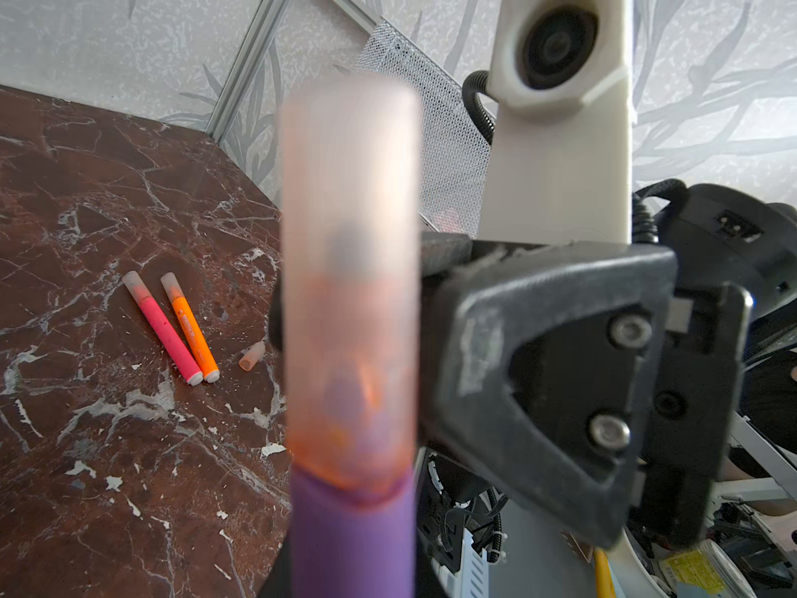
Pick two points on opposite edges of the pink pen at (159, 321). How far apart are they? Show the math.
Physical span ≈ 13.5 cm
Opposite edges: (128, 272), (198, 383)
Apparent span = √((198 - 128)² + (383 - 272)²) = 131 px
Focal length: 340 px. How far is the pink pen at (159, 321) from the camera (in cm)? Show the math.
Depth = focal length × physical span / apparent span = 340 × 13.5 / 131 = 35.0 cm
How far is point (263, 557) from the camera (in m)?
0.07
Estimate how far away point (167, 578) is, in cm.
22.1
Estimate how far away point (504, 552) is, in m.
0.43
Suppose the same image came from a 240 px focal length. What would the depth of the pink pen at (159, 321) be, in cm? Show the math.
Depth = focal length × physical span / apparent span = 240 × 13.5 / 131 = 24.7 cm
